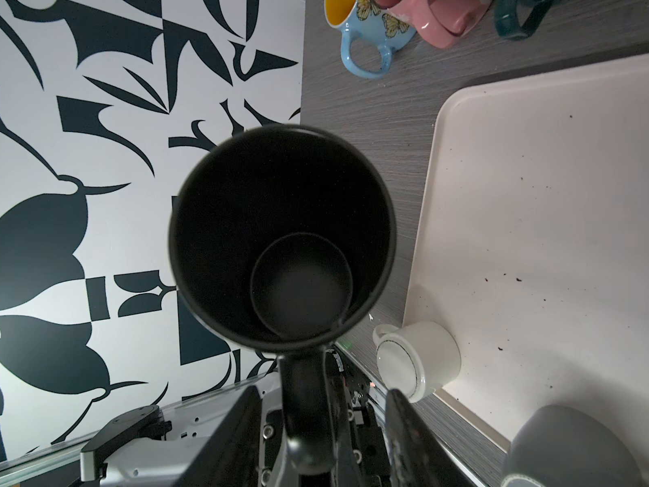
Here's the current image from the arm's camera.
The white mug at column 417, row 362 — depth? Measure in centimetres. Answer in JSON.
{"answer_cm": 33.2}
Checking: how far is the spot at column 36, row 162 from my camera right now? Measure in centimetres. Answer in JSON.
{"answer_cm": 49.1}
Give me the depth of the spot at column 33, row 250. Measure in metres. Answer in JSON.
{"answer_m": 0.514}
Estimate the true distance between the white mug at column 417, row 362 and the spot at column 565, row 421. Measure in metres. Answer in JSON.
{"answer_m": 0.139}
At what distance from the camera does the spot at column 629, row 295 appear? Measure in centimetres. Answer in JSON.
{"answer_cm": 23.7}
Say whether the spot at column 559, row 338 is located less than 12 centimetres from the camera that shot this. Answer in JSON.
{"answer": false}
